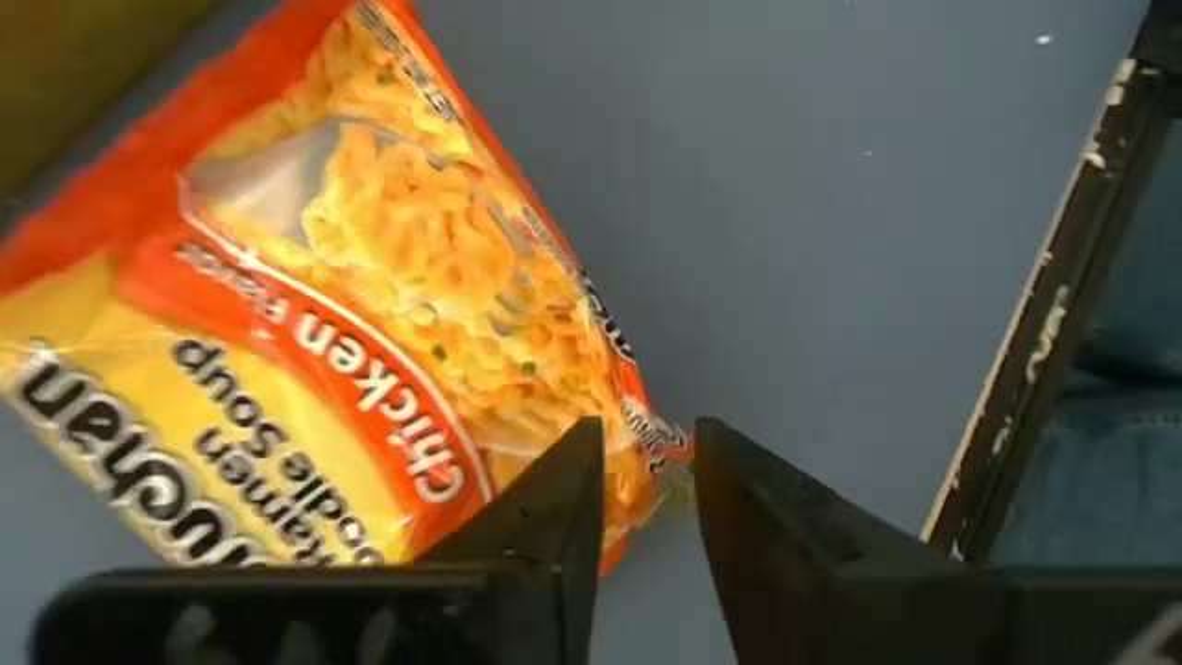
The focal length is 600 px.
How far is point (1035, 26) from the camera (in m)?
0.158
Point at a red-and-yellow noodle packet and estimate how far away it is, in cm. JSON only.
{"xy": [309, 335], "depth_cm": 11.4}
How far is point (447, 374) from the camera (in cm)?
11.6
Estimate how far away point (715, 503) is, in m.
0.091
